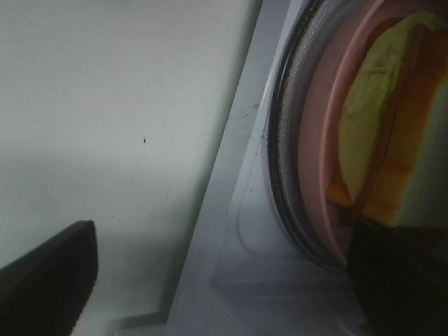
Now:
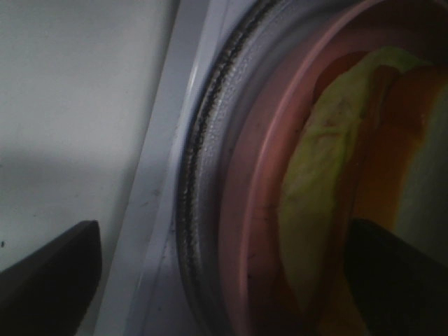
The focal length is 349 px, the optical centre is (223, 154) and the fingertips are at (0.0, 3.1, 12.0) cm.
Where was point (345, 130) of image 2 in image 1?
[390, 70]
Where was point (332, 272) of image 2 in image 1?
[377, 173]
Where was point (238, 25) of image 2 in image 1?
out of view
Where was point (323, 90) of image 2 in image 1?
[376, 39]
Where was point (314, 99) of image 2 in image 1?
[368, 46]
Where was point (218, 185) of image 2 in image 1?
[298, 112]
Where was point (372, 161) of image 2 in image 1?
[409, 93]
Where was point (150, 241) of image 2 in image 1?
[248, 146]
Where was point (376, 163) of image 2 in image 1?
[413, 94]
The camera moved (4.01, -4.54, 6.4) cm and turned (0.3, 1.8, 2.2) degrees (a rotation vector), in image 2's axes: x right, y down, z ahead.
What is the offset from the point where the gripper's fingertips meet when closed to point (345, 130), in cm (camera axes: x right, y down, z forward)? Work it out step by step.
Same point in image 1: (390, 70)
Lens distortion: small
Without the rotation = (390, 70) rotated by (-0.3, -1.8, -2.2) degrees = (373, 67)
Parallax in y = 67 - 130 = -63 px
Pixels from centre = 67 - 154 = -87 px
Depth = (focal length * move down - pixels from centre * move ahead) / parallax = (349 * (-4.54) - (-87) * 6.4) / (-63) = (-1584.46 - (-556.8)) / (-63) = -1027.66 / (-63) = 16.3 cm
Right of the camera = (x - centre x) * depth / focal length = (345 - 223) * 16.3 / 349 = 5.7 cm
Down from the camera = (y - centre y) * depth / focal length = (130 - 154) * 16.3 / 349 = -1.1 cm
Offset = (right, down, depth) - fingertips = (5.7, -1.1, 16.3) - (0.0, 3.1, 12.0) = (5.7, -4.2, 4.3) cm
Between the fingers? no
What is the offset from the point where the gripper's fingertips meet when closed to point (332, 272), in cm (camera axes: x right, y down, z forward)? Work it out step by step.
Same point in image 1: (377, 173)
Lens distortion: small
Without the rotation = (377, 173) rotated by (-0.3, -1.8, -2.2) degrees = (365, 169)
Parallax in y = 169 - 272 = -103 px
Pixels from centre = 169 - 154 = 15 px
Depth = (focal length * move down - pixels from centre * move ahead) / parallax = (349 * (-4.54) - 15 * 6.4) / (-103) = (-1584.46 - 96) / (-103) = -1680.46 / (-103) = 16.3 cm
Right of the camera = (x - centre x) * depth / focal length = (332 - 223) * 16.3 / 349 = 5.1 cm
Down from the camera = (y - centre y) * depth / focal length = (272 - 154) * 16.3 / 349 = 5.5 cm
Offset = (right, down, depth) - fingertips = (5.1, 5.5, 16.3) - (0.0, 3.1, 12.0) = (5.1, 2.4, 4.3) cm
Between the fingers? no
